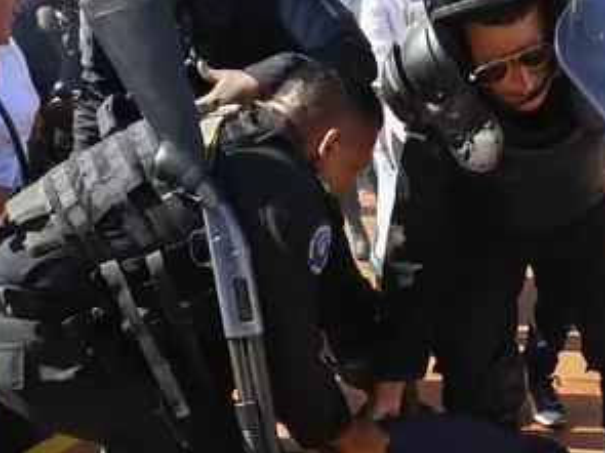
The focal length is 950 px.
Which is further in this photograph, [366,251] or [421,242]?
[366,251]

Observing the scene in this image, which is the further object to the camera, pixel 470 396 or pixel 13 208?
pixel 470 396

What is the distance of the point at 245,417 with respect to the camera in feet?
5.58

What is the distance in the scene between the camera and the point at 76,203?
183cm

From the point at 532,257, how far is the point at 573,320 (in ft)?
0.95

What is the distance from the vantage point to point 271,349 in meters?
1.73

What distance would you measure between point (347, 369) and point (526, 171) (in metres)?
0.72

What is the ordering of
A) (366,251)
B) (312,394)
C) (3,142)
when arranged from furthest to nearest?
(366,251), (3,142), (312,394)

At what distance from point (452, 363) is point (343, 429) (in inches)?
23.0

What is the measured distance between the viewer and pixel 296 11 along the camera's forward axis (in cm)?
224

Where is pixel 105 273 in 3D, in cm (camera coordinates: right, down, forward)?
(-37, 9, 181)

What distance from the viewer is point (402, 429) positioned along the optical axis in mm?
2148

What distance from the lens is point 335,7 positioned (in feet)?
7.44

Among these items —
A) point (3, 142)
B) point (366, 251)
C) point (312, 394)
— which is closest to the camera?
point (312, 394)

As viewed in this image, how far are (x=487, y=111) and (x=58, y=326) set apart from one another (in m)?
0.95

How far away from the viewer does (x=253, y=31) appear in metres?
2.33

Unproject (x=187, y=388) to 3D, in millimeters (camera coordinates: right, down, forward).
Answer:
(-224, 318, 1861)

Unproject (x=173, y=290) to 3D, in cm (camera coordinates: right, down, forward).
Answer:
(-24, 12, 180)

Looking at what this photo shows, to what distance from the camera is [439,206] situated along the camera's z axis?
2137 mm

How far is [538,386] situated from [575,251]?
93 cm

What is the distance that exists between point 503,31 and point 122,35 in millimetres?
718

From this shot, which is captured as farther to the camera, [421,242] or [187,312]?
[421,242]

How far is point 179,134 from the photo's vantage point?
169cm
